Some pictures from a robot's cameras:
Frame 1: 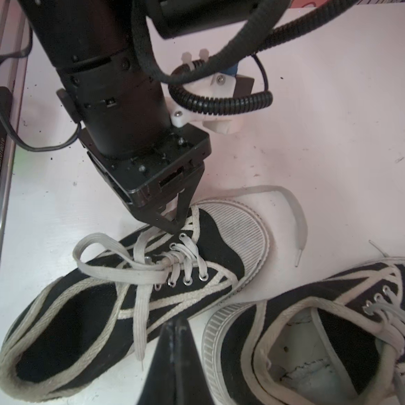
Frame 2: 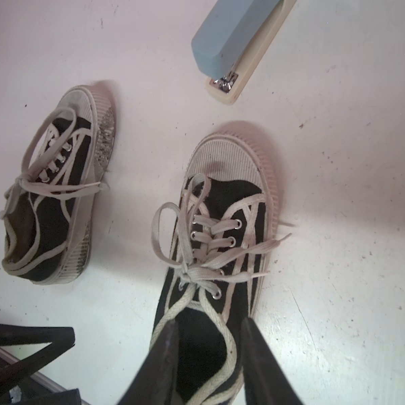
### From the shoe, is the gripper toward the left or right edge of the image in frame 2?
Right.

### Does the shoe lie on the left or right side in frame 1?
Left.

